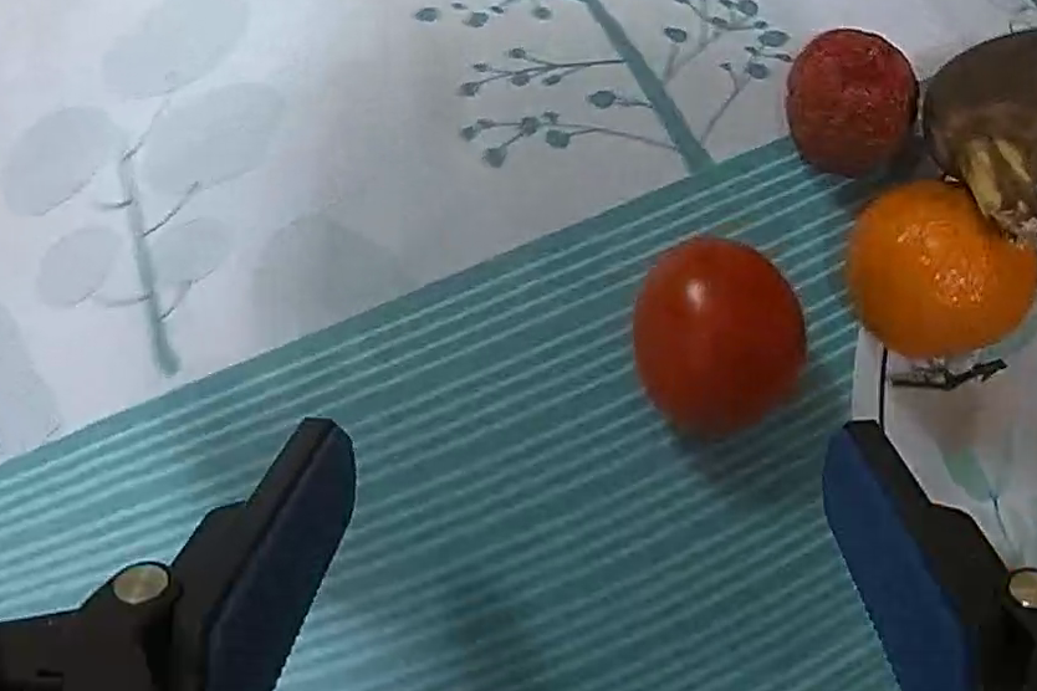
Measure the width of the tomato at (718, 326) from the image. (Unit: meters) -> approx. 0.032 meters
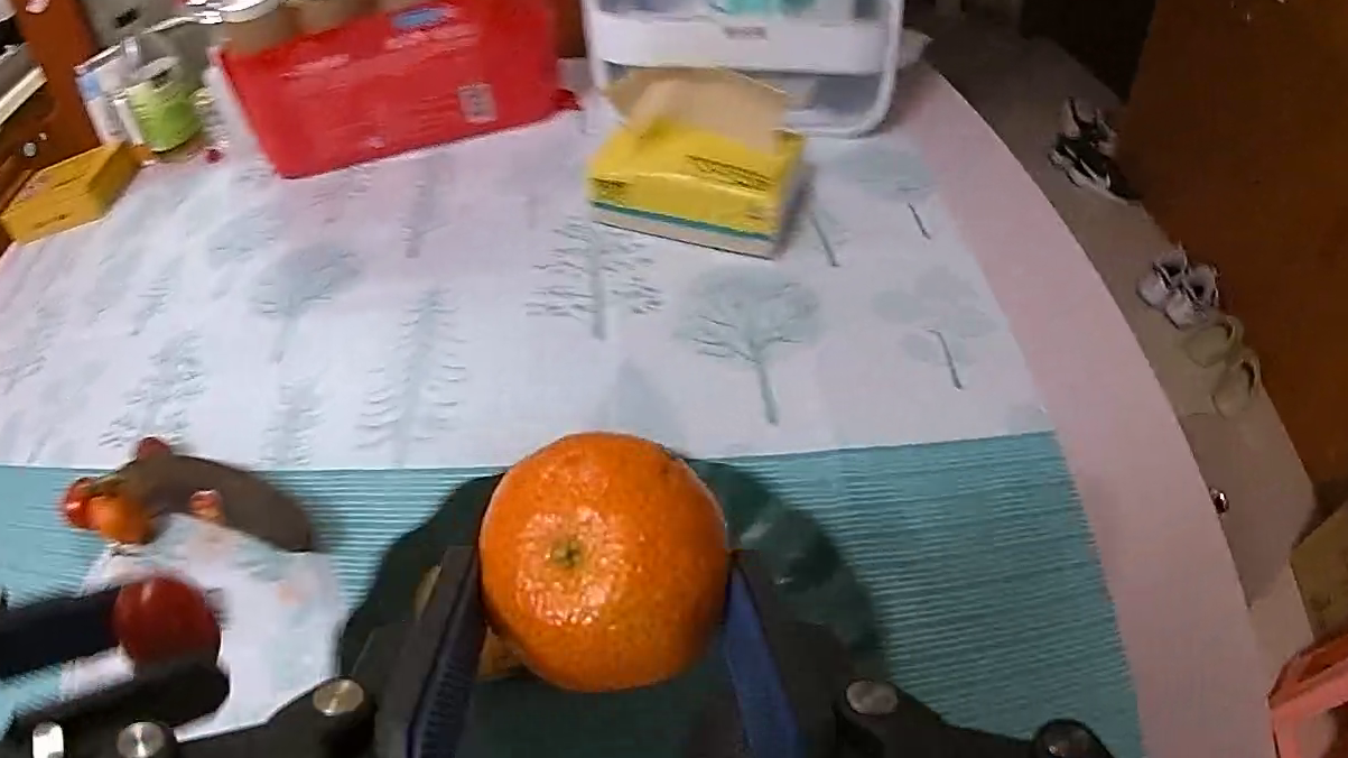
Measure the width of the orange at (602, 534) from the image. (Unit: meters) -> approx. 0.042 meters
